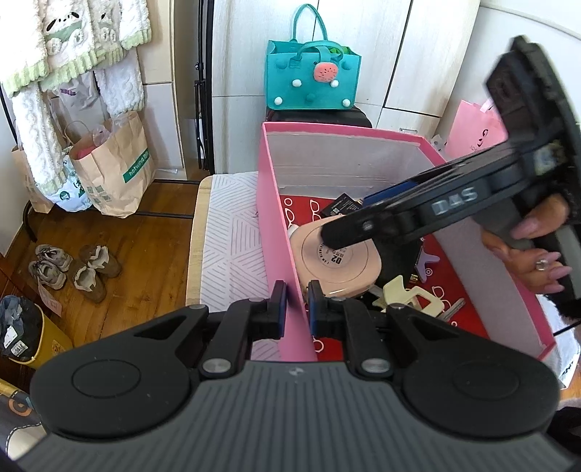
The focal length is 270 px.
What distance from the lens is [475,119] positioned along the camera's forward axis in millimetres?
831

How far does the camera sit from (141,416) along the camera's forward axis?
38 millimetres

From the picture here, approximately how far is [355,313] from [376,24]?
42.23 inches

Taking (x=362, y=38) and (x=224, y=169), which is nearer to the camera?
(x=362, y=38)

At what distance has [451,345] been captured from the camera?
0.061m

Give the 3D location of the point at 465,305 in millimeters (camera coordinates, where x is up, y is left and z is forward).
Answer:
(-85, -182, 237)

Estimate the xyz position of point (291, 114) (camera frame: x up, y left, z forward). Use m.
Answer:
(0.362, 0.011, 0.830)

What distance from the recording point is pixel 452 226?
26.9cm

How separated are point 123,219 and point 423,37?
61.45 inches

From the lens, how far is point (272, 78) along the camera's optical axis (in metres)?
0.724

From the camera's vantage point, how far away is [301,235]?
234mm

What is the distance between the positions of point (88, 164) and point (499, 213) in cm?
102.2

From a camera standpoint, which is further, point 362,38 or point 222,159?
point 222,159

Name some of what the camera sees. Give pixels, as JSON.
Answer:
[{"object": "pink cardboard box", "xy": [276, 232]}]

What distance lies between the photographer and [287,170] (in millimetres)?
311

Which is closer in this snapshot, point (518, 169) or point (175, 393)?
point (175, 393)

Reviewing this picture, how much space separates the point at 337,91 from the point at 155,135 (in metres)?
0.834

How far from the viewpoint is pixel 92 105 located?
87.5cm
